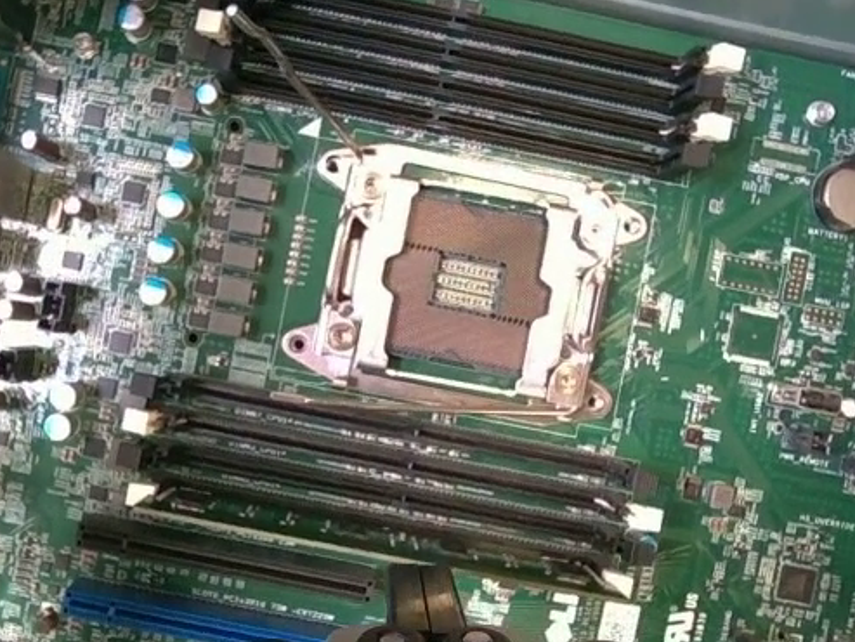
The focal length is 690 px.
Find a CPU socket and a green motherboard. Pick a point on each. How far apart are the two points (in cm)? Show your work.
CPU socket: pixel (467, 275), depth ≈ 21.2 cm
Green motherboard: pixel (748, 346), depth ≈ 21.3 cm
Gap across the image ≈ 9.1 cm
Depth gap = 21.3 − 21.2 = 0.1 cm
Straight-line distance = √(gap across the image² + depth gap²) = √(9.1² + 0.1²) = 9.1 cm
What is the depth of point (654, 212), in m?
0.21
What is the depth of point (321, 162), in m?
0.21
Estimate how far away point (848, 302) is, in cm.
21.4
